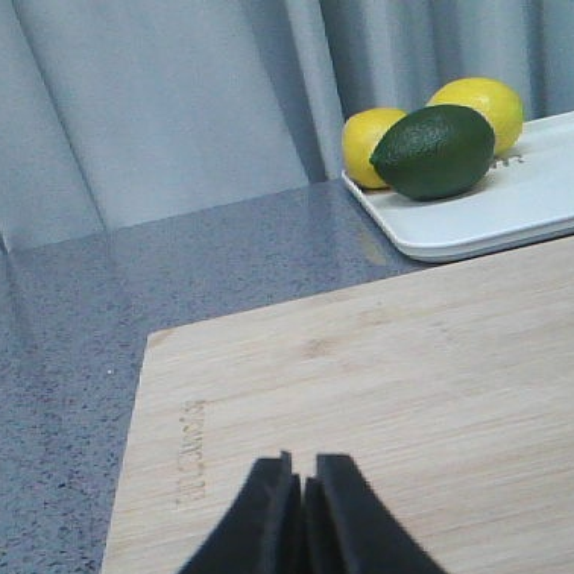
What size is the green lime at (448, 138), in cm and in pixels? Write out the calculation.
Actual size ~ 7.4 cm
Opposite edges: (398, 190), (476, 111)
Size in pixels = sqrt((476 - 398)**2 + (190 - 111)**2) = 111 px
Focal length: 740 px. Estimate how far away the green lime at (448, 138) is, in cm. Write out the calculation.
Depth = focal length * actual size / size in pixels = 740 * 7.4 / 111 = 49.3 cm
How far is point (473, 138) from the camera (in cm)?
50.7
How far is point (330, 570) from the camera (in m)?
0.096
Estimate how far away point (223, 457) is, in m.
0.257
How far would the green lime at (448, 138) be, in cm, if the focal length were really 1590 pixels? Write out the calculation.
Depth = focal length * actual size / size in pixels = 1590 * 7.4 / 111 = 106.0 cm
